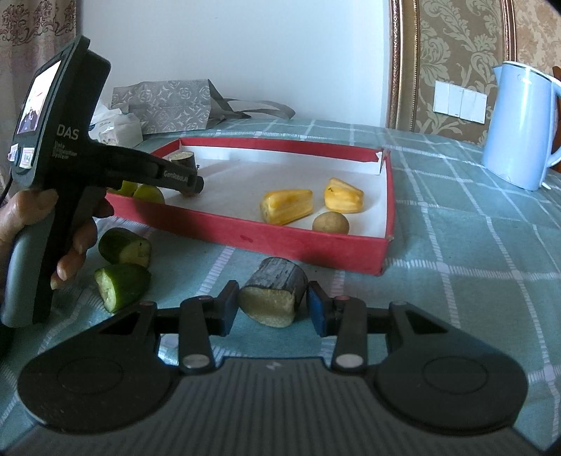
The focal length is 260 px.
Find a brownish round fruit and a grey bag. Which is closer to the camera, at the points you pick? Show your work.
Brownish round fruit: pixel (328, 222), depth: about 20.0 cm
Grey bag: pixel (166, 106), depth: about 53.3 cm
Compare the depths: 20.0 < 53.3
Closer: brownish round fruit
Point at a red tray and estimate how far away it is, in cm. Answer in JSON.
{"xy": [349, 252], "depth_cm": 17.6}
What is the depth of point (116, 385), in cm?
4.1
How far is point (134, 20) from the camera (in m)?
0.68
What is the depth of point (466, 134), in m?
0.57
